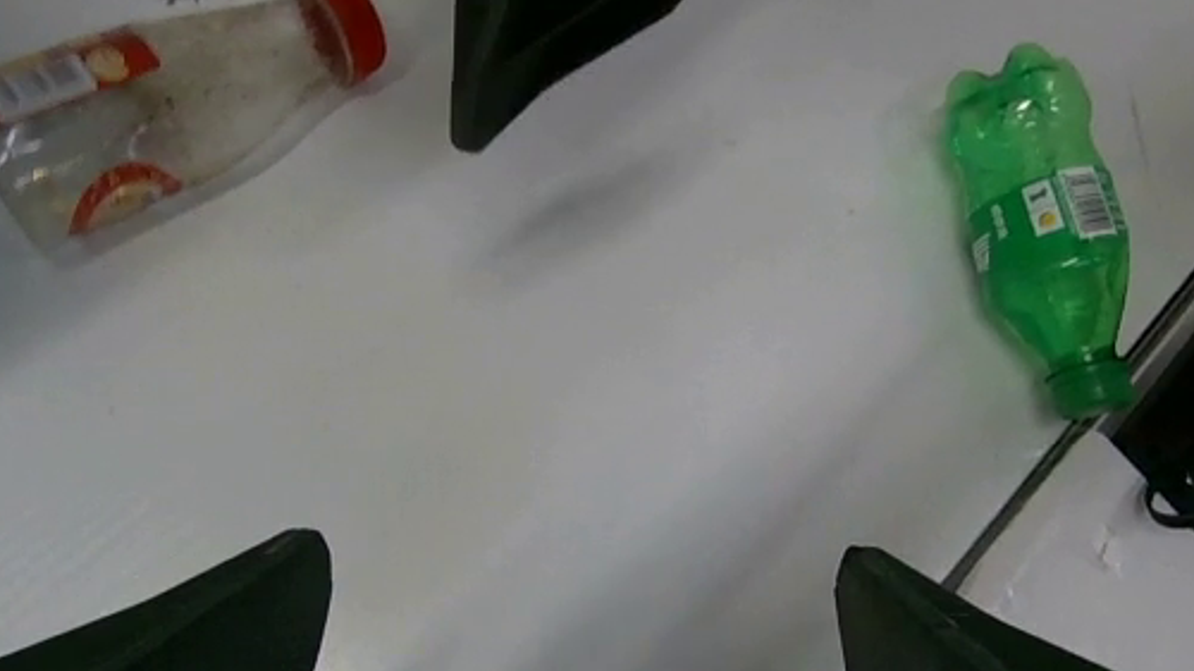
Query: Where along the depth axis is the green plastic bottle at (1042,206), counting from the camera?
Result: about 37.7 cm
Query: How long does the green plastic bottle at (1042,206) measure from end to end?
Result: about 15.7 cm
